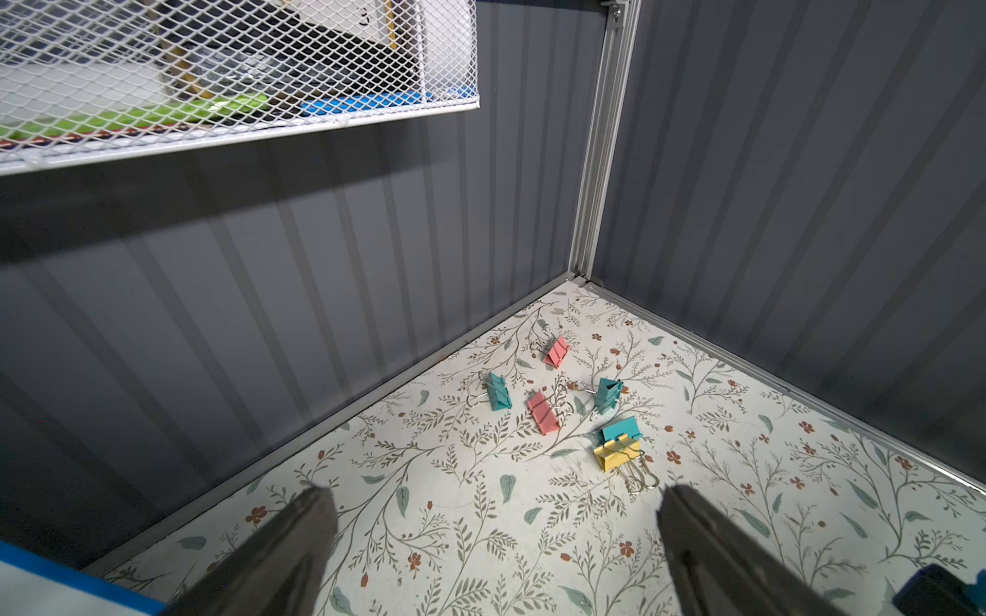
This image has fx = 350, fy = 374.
<question>Forward distance along the gripper's pointing direction, fingertips to the pink binder clip at (539, 405)?</question>
<answer>0.302 m</answer>
<question>How far is the yellow clip at (618, 450) from the end effector fingertips?</question>
<answer>0.360 m</answer>
